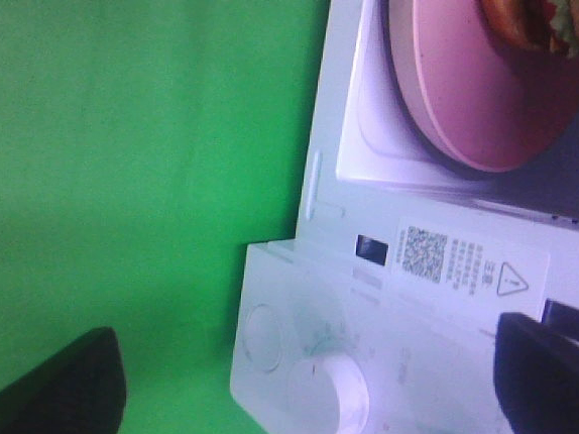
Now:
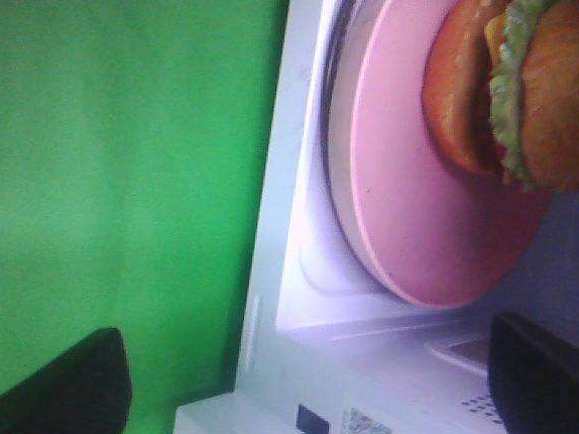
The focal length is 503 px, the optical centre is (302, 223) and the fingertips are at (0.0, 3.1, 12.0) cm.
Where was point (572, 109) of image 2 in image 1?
out of view
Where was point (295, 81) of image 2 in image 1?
out of view
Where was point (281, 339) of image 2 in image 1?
[341, 184]
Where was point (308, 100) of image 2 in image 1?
out of view
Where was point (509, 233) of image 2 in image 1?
[549, 118]
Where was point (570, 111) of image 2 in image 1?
out of view
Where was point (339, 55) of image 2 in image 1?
out of view
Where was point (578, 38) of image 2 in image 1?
out of view
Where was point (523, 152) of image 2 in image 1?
[571, 11]
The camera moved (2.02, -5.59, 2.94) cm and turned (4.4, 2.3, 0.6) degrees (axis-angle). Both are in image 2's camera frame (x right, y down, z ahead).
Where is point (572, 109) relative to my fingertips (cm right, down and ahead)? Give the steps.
Match in image 1: out of view, so can't triangulate
Depth ≈ 23.2 cm
Right of the camera ≈ 12.3 cm
Down from the camera ≈ -5.2 cm
Offset = (right, down, depth) - fingertips = (12.3, -5.2, 23.2) - (0.0, 3.1, 12.0) = (12.3, -8.3, 11.2) cm
Is that point where the fingertips would close? no
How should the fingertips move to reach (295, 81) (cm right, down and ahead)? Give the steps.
Match in image 1: out of view, so can't triangulate
Depth ≈ 25.2 cm
Right of the camera = (x - centre x) · depth / focal length = (295 - 302) · 25.2 / 503 = -0.4 cm
Down from the camera = (y - centre y) · depth / focal length = (81 - 223) · 25.2 / 503 = -7.1 cm
Offset = (right, down, depth) - fingertips = (-0.4, -7.1, 25.2) - (0.0, 3.1, 12.0) = (-0.4, -10.2, 13.2) cm
Is that point where the fingertips would close? no
